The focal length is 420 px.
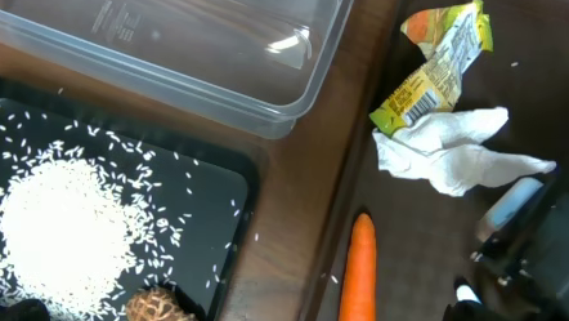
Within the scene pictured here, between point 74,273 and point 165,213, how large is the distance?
90 millimetres

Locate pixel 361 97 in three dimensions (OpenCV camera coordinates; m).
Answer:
(0.067, -0.056, 0.379)

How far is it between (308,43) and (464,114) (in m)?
0.145

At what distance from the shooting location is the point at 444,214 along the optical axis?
0.358 metres

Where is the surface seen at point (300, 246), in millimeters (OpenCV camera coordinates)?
(13, 71, 346)

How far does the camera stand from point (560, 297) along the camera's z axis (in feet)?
0.723

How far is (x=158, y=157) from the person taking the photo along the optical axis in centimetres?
35.6

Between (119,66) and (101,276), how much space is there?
0.170 meters

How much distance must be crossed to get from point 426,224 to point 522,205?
0.392 feet

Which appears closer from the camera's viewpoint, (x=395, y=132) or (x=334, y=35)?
(x=334, y=35)

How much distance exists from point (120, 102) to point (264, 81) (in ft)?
0.430

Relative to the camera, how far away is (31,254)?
0.331m

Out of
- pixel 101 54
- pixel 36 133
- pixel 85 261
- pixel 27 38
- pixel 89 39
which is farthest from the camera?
pixel 89 39

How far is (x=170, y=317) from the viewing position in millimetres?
304

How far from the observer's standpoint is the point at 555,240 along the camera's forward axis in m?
0.226

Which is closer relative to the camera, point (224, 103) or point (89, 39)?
point (224, 103)

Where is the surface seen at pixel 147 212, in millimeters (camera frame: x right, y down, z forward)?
(-116, 44, 344)

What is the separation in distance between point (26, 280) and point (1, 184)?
0.086 metres

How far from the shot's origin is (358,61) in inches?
15.26

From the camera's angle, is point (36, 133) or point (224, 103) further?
point (36, 133)

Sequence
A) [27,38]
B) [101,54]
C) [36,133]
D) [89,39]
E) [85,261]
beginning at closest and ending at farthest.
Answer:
1. [101,54]
2. [27,38]
3. [85,261]
4. [36,133]
5. [89,39]

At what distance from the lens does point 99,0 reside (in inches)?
15.34

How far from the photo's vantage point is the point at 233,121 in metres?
0.345
